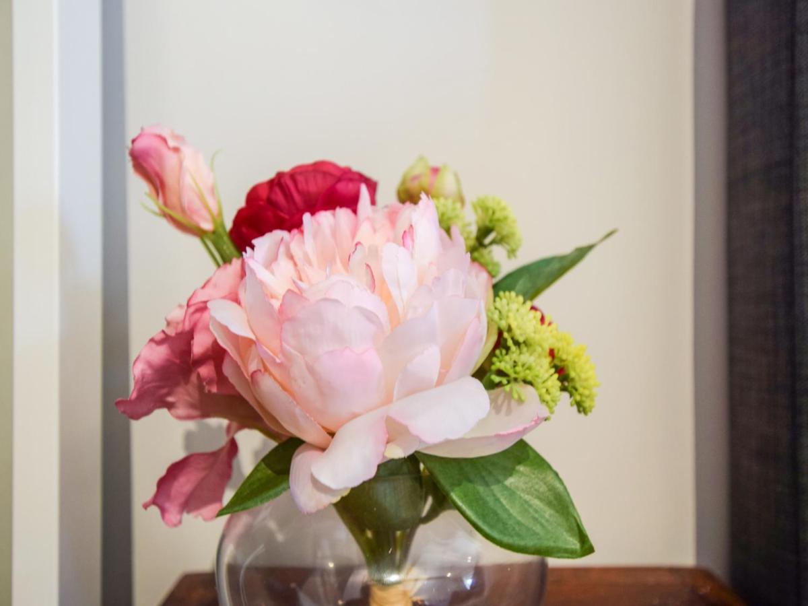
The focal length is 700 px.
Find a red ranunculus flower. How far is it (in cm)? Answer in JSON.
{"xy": [296, 198], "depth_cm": 33.2}
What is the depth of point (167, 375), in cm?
30.2
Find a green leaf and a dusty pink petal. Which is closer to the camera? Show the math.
Green leaf: pixel (513, 501), depth: about 27.6 cm
Dusty pink petal: pixel (178, 386), depth: about 30.6 cm
Comparison: 27.6 < 30.6
Closer to the camera: green leaf
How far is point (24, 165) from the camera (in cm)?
40.7
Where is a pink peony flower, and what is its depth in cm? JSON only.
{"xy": [366, 345], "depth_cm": 25.2}
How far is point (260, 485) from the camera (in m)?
0.29
